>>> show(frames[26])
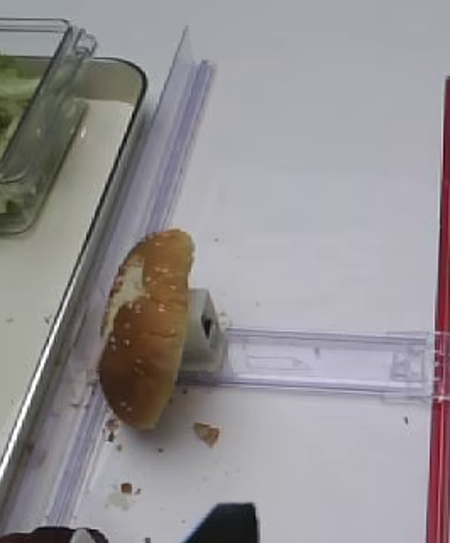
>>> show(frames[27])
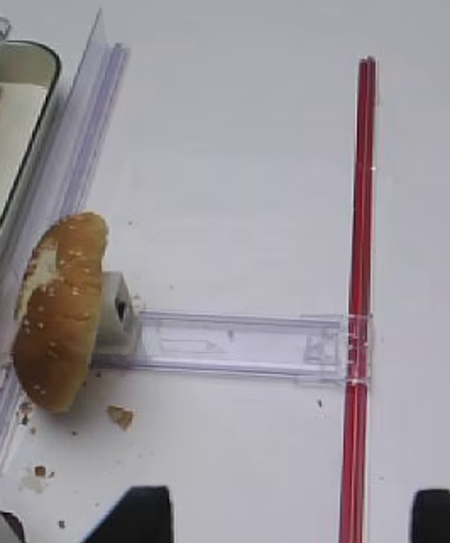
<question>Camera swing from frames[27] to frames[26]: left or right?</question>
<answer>left</answer>
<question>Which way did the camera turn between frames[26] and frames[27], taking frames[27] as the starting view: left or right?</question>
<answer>left</answer>
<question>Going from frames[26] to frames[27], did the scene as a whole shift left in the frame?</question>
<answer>yes</answer>
